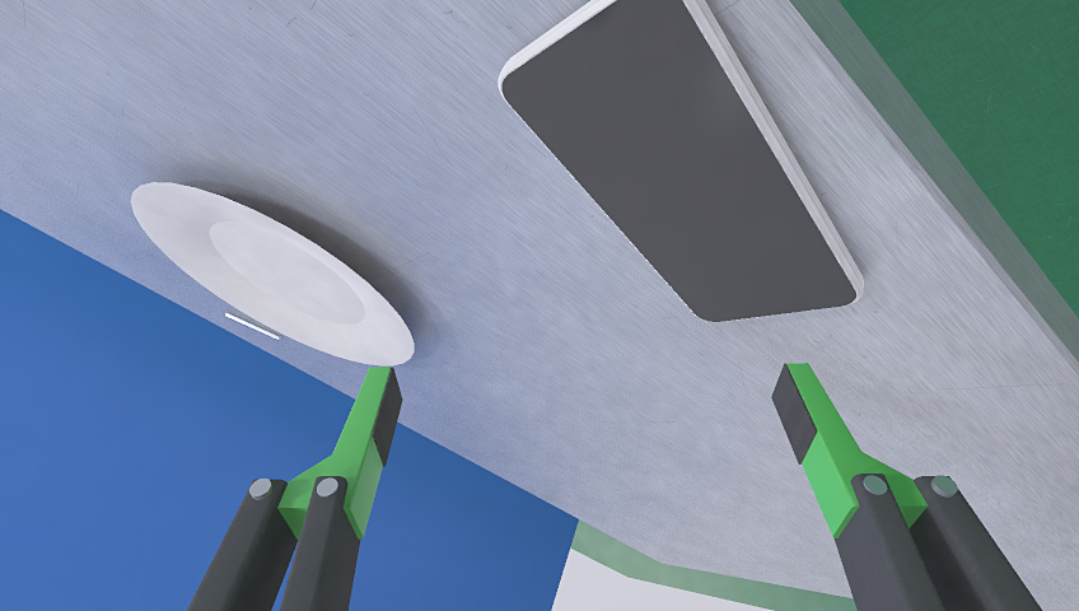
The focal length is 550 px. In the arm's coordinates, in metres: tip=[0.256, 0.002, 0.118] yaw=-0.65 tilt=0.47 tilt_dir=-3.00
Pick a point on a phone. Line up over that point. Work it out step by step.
Phone: at (682, 157)
Where the gripper would land: (651, 190)
Gap right in the picture ≈ 0.007 m
Gap up in the picture ≈ 0.018 m
Picture right, in the arm's axes = (cos(yaw), sin(yaw)) = (cos(-0.65), sin(-0.65)) = (0.796, -0.605)
Picture up, in the arm's axes = (-sin(yaw), cos(yaw)) = (0.605, 0.796)
Move = gap right · picture right + gap up · picture up = 0.007 · (0.796, -0.605) + 0.018 · (0.605, 0.796) = (0.016, 0.010) m
Goal = tip + move = (0.256, 0.002) + (0.016, 0.010) = (0.272, 0.012) m
Length of the move = √(0.016² + 0.010²) = 0.019 m
Lined up before moving (within 0.02 m)? 0.019 < 0.02, so yes
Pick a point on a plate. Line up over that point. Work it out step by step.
Plate: at (272, 274)
Where the gripper would land: (651, 190)
Gap right in the picture ≈ -0.256 m
Gap up in the picture ≈ -0.179 m
Picture right, in the arm's axes = (cos(yaw), sin(yaw)) = (cos(-0.65), sin(-0.65)) = (0.796, -0.605)
Picture up, in the arm's axes = (-sin(yaw), cos(yaw)) = (0.605, 0.796)
Move = gap right · picture right + gap up · picture up = -0.256 · (0.796, -0.605) + (-0.179) · (0.605, 0.796) = (-0.312, 0.012) m
Goal = tip + move = (0.256, 0.002) + (-0.312, 0.012) = (-0.056, 0.014) m
Length of the move = √((-0.312)² + 0.012²) = 0.312 m
Lined up before moving (within 0.02 m)? 0.312 ≥ 0.02, so no
